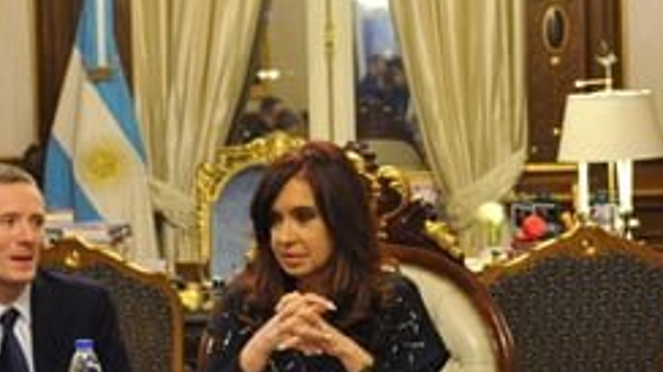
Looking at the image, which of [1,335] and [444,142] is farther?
[444,142]

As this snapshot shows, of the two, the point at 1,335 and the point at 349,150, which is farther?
the point at 349,150

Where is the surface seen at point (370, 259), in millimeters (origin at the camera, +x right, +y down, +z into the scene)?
(89, 167, 3986)

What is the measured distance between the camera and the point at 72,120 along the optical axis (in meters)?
7.87

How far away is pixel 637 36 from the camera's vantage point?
321 inches

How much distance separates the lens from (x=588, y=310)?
5.26m

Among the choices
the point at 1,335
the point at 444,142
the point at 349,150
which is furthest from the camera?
the point at 444,142

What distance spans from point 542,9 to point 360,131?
1.02 metres

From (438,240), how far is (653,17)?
3.94m

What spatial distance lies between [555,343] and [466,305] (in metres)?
1.05

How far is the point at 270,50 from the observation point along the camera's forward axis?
26.9ft

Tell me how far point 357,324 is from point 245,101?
173 inches

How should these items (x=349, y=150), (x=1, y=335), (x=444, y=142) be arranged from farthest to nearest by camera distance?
(x=444, y=142) > (x=349, y=150) > (x=1, y=335)

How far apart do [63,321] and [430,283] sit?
913mm

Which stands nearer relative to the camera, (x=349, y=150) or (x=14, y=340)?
(x=14, y=340)

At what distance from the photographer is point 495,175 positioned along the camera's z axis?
26.5ft

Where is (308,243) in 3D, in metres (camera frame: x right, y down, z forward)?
(-0.05, 0.13, 3.94)

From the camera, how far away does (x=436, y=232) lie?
4615 millimetres

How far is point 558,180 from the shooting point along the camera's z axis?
8158 millimetres

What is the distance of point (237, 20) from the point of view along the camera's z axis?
8093 mm

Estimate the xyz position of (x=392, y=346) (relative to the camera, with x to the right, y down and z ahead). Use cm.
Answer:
(13, 35, 387)

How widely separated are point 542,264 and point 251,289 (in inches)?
59.0

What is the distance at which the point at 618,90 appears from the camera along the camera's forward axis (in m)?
7.74
